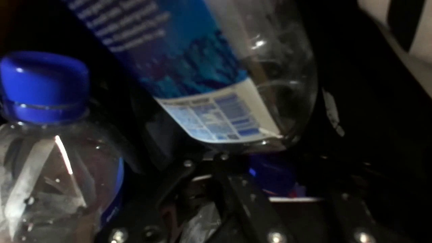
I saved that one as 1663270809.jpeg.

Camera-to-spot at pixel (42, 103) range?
9.5 centimetres
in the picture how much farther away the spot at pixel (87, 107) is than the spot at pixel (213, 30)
4.3 centimetres
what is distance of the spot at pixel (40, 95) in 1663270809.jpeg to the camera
9.4 centimetres
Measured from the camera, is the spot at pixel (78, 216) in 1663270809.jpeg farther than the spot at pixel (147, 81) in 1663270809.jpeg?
yes
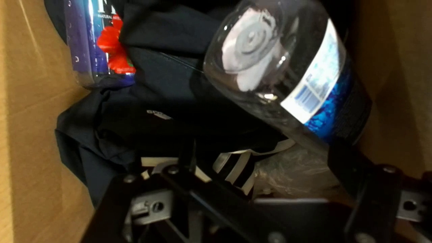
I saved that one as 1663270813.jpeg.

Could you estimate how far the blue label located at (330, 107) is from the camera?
14.2 centimetres
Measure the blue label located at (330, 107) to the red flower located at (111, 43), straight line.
22.8 centimetres
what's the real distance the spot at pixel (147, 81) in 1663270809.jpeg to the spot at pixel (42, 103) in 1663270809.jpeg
4.5 centimetres
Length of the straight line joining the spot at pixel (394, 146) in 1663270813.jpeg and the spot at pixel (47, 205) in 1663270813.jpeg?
30.5 centimetres
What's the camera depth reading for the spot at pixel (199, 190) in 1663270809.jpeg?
11.6 centimetres
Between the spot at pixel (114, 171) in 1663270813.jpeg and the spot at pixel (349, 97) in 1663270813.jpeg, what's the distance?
22.1 centimetres
